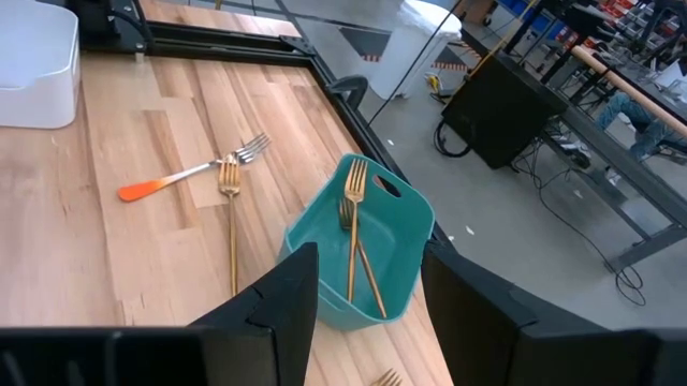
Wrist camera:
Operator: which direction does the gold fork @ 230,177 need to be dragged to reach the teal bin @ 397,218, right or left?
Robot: right
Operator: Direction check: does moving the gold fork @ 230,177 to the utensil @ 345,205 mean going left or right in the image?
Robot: right
